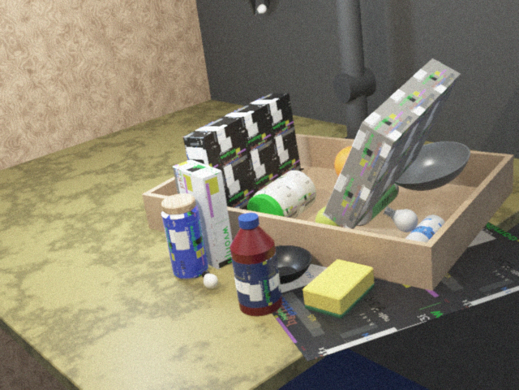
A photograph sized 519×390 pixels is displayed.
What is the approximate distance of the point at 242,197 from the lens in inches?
53.90

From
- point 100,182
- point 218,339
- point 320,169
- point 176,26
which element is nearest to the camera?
point 218,339

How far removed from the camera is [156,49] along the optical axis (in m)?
2.112

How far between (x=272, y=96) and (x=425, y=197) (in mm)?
382

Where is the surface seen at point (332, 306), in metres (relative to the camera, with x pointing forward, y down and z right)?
(1.021, 0.164, 0.107)

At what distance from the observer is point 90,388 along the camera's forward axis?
943 millimetres

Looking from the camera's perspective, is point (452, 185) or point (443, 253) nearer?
point (443, 253)

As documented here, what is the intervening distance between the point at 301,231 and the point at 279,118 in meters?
0.359

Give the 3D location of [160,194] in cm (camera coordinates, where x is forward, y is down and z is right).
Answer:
(140.0, -0.1, -19.9)

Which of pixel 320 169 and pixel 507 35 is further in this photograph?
pixel 320 169

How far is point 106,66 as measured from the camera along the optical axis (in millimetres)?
2014

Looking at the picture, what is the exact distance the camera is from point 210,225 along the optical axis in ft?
3.846

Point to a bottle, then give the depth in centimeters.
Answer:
(255, 268), 102.2 centimeters

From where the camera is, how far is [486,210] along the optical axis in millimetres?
1229

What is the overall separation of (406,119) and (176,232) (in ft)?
1.354

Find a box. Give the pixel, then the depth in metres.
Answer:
(248, 147), 1.371 metres

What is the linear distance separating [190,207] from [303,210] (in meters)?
0.276

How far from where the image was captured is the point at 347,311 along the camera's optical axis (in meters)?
1.029

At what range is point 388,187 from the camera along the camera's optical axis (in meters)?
1.249
